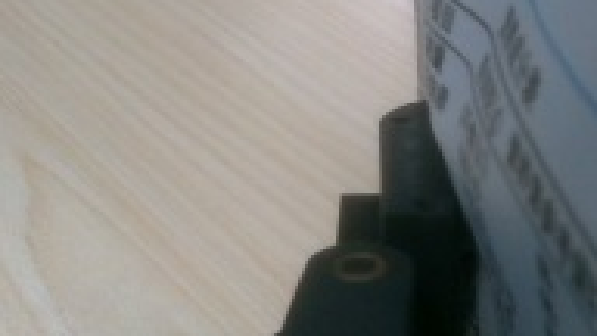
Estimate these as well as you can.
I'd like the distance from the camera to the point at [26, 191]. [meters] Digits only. 0.222
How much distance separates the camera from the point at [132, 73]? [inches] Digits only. 11.1
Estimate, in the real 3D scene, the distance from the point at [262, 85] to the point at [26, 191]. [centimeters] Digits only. 10.6
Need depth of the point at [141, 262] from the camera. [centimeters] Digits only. 20.6
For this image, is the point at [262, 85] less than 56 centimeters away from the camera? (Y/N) Y.
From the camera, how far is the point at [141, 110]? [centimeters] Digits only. 26.3
